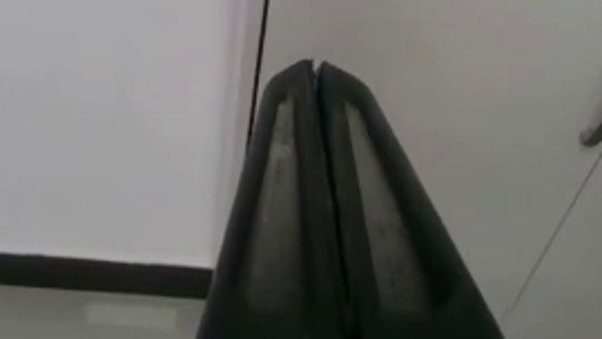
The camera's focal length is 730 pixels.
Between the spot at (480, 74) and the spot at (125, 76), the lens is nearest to the spot at (480, 74).
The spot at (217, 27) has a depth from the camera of 0.821 m.
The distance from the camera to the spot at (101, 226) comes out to 1.056 m.
